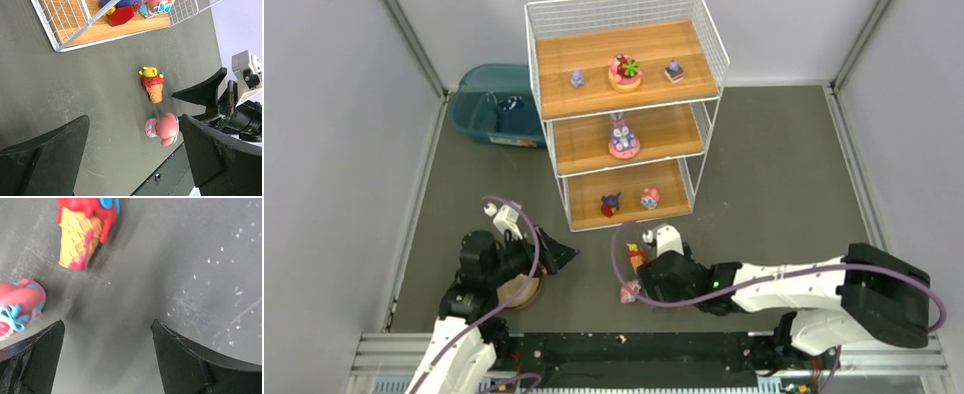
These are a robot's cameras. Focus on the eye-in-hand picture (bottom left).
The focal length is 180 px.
my fingertips and the red ice-cream cone at 82,229: how far apart?
7.5 cm
